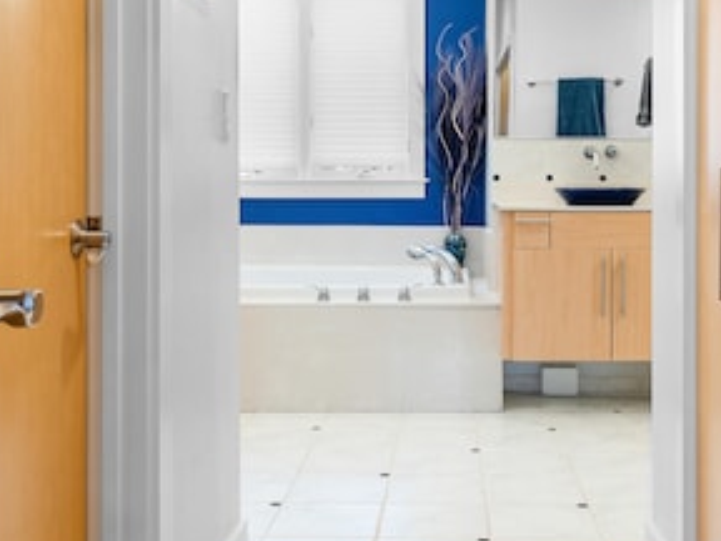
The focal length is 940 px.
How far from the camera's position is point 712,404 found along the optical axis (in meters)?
2.02

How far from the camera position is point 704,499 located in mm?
2079

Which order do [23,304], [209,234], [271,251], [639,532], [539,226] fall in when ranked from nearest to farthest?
1. [23,304]
2. [209,234]
3. [639,532]
4. [539,226]
5. [271,251]

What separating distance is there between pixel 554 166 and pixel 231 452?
2.88m

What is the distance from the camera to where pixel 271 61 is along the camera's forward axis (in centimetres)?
546

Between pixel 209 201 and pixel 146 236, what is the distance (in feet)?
1.56

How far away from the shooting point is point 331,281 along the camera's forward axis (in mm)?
5347

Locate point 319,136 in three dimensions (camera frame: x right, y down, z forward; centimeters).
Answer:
(-23, -78, 545)

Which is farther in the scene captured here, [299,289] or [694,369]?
[299,289]

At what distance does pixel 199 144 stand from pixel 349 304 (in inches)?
90.3

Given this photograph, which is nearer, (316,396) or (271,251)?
(316,396)

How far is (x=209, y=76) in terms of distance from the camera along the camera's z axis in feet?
7.21

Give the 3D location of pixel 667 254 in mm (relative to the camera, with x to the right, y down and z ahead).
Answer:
(763, -39, 2288)

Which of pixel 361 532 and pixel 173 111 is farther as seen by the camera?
pixel 361 532

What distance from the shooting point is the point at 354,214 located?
5469 millimetres

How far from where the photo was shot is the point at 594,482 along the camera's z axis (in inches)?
133

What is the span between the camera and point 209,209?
224 cm

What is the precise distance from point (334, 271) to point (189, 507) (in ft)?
10.9

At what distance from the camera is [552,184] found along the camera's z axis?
4.86 metres

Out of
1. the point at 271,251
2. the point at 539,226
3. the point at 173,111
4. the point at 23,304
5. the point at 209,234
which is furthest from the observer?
the point at 271,251

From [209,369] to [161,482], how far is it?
0.47 metres

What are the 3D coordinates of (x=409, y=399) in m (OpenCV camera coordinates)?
(0.23, 0.58, 4.37)

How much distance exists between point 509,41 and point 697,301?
305 cm
